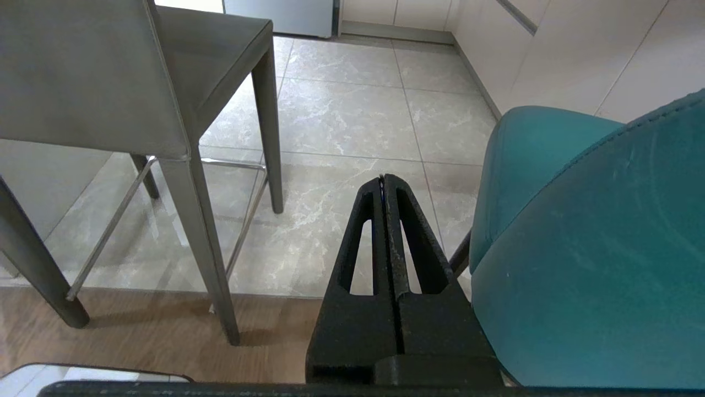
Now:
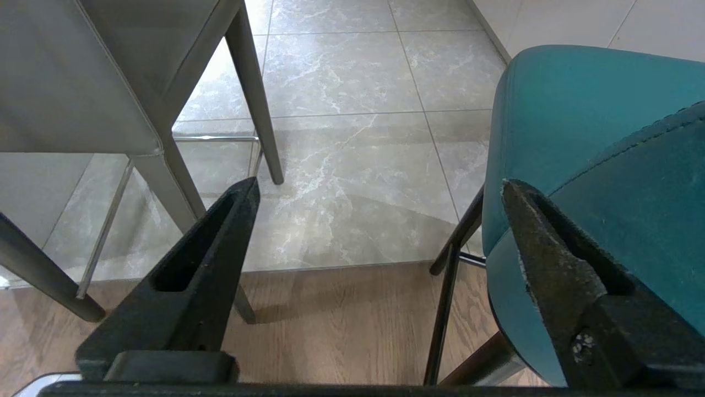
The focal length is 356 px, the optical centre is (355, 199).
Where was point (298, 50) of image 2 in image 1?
[310, 94]
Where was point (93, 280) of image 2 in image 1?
[84, 285]
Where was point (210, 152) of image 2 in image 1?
[215, 176]
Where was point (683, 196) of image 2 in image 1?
[606, 187]
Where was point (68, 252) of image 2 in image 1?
[62, 255]
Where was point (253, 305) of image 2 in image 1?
[239, 326]
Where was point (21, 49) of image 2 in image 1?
[95, 56]
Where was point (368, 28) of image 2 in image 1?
[376, 82]
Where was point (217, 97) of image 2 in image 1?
[229, 127]
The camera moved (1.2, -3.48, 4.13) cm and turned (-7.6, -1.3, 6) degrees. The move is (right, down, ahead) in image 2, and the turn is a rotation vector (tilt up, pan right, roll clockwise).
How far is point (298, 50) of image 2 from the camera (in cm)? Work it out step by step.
Match in image 1: (310, 94)
Lens distortion: small
Corrected for the turn = (310, 94) rotated by (7.6, 1.3, -6) degrees = (302, 46)
Disparity in x = 302 − 298 = 4 px, too small to triangulate
Estimated depth ≈ 150.6 cm
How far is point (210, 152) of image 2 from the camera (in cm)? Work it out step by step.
Match in image 1: (215, 176)
Lens distortion: small
Corrected for the turn = (215, 176) rotated by (7.6, 1.3, -6) degrees = (218, 143)
Disparity in y = 143 − 152 = -9 px, too small to triangulate
Estimated depth ≈ 112.7 cm
